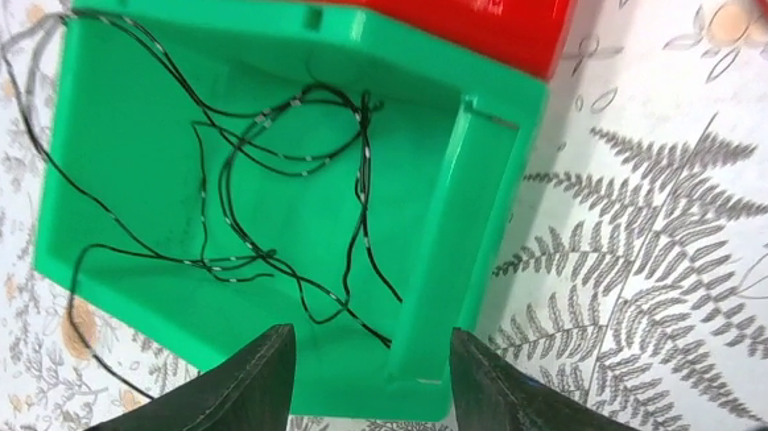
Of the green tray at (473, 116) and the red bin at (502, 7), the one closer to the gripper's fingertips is the green tray.
